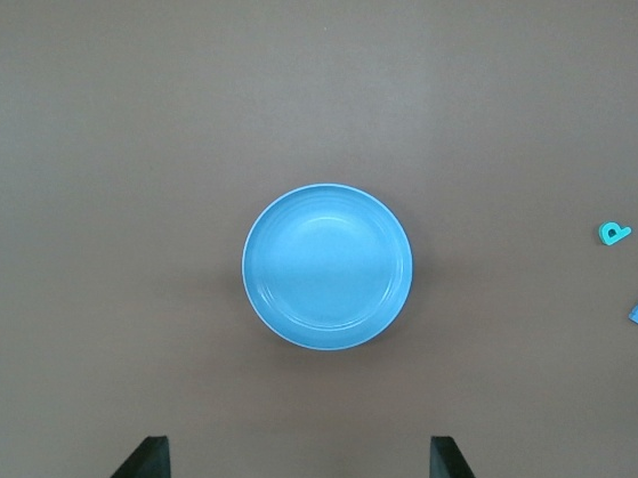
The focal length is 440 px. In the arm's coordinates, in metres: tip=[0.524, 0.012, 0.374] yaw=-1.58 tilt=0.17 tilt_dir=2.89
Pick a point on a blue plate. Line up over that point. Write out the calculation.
Blue plate: at (326, 261)
Going straight down, the gripper lands at: (332, 251)
Offset right in the picture ≈ -0.007 m
Offset up in the picture ≈ -0.012 m
Picture right, in the arm's axes = (cos(yaw), sin(yaw)) = (cos(-1.58), sin(-1.58)) = (-0.009, -1.000)
Picture up, in the arm's axes = (-sin(yaw), cos(yaw)) = (1.000, -0.009)
Move = offset right · picture right + offset up · picture up = -0.007 · (-0.009, -1.000) + (-0.012) · (1.000, -0.009) = (-0.012, 0.007) m
New position = tip + move = (0.524, 0.012) + (-0.012, 0.007) = (0.512, 0.019) m
Distance to move = √((-0.012)² + 0.007²) = 0.014 m
Lined up to begin with (within 0.02 m)? 0.014 < 0.02, so yes
